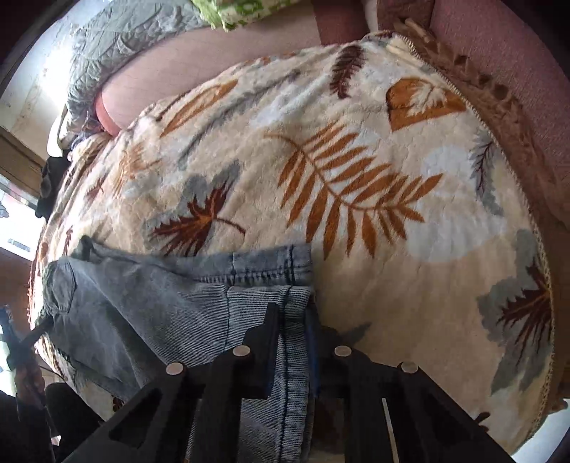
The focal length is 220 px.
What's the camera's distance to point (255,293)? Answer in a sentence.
The camera is separated from point (255,293) by 14.5 cm.
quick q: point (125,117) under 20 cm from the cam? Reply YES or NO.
NO
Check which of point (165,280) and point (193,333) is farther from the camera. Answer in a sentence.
Between point (165,280) and point (193,333), the one lying at greater depth is point (165,280).
